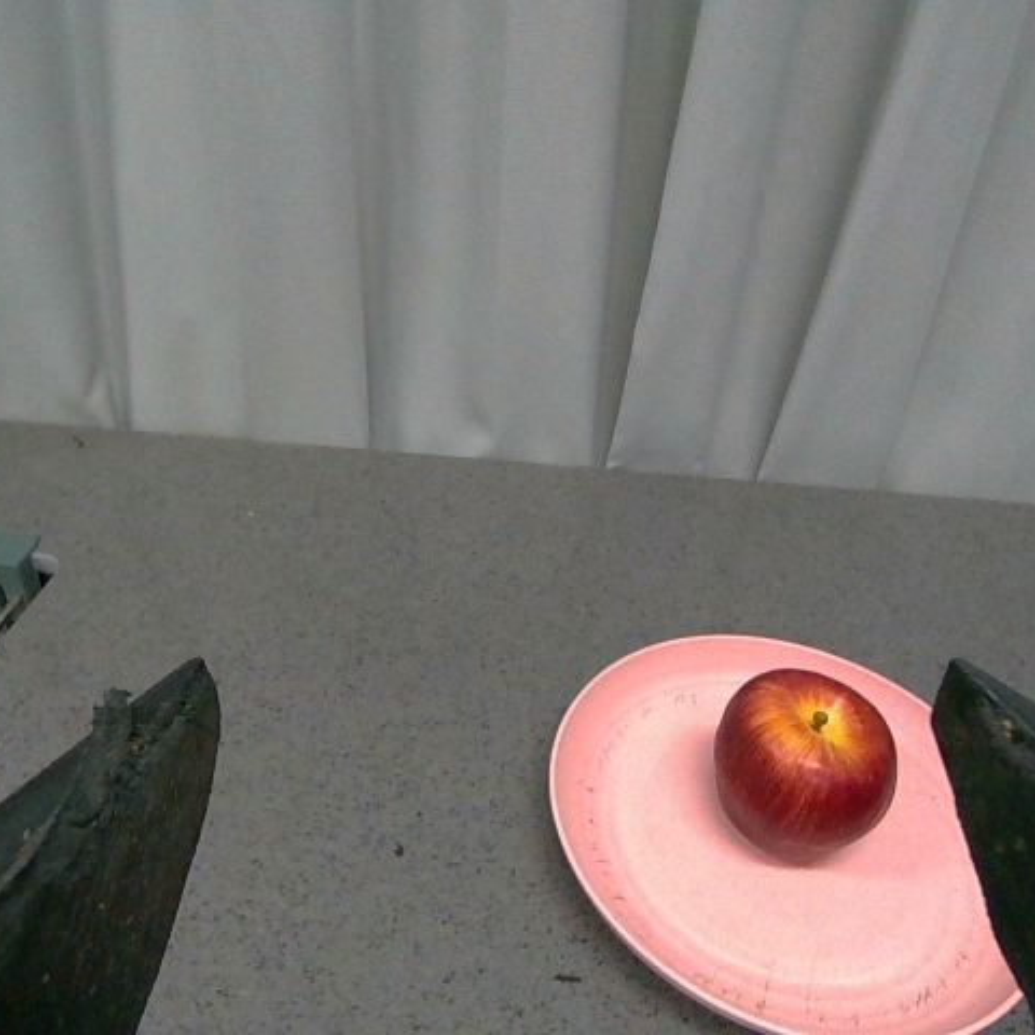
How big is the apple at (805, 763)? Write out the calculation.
Actual size ≈ 8.5 cm
Edges: (805, 671), (805, 861)
Size in the image = 861 − 671 = 190 px
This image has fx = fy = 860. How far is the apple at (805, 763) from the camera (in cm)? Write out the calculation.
Distance = focal length × actual size ÷ size in the image = 860 × 8.5 ÷ 190 = 38.5 cm
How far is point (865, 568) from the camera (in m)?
0.63
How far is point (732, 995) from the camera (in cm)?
34.2
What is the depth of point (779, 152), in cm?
58.1
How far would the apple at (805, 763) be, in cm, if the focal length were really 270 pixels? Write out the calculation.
Distance = focal length × actual size ÷ size in the image = 270 × 8.5 ÷ 190 = 12.1 cm
